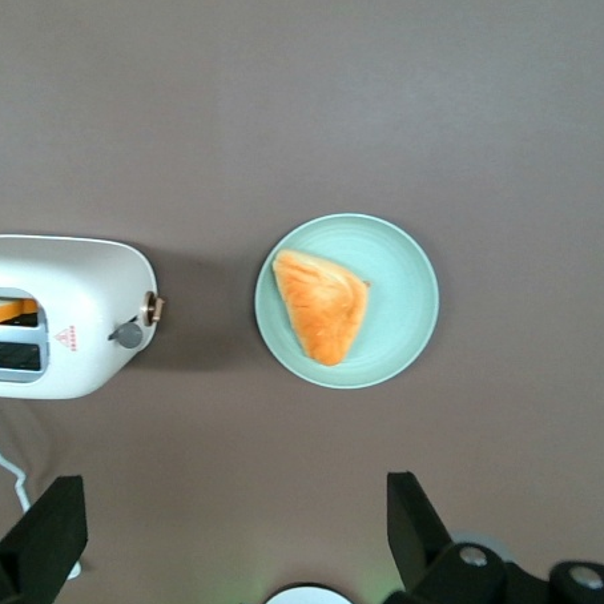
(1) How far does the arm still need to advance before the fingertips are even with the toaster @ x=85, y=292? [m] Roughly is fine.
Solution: around 0.30 m
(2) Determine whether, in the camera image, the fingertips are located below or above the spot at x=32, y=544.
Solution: above
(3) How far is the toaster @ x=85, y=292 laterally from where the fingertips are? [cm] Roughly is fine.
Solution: 16 cm to the left
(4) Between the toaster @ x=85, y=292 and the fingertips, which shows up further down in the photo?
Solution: the fingertips
